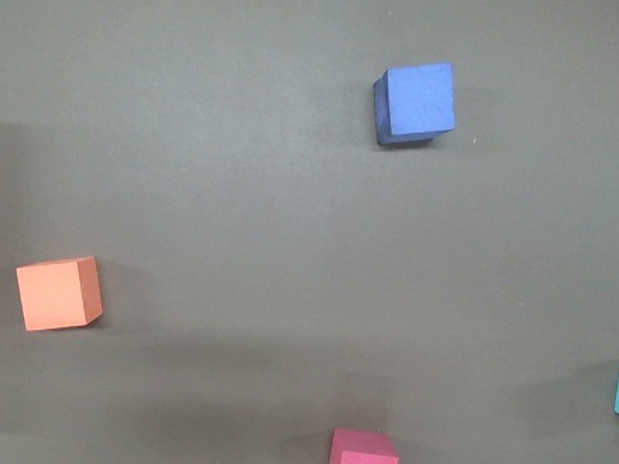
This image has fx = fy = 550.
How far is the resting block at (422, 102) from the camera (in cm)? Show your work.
Actual size: about 7.0 cm
Edges: (376, 107), (453, 100)
Apparent size = sqrt((453 - 376)^2 + (107 - 100)^2) = 77 px
Distance from the camera = focal length * actual size / apparent size = 550 * 7.0 / 77 = 50.0 cm
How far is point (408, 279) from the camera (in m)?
0.578
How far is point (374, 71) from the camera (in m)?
0.543
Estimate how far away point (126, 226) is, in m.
0.570
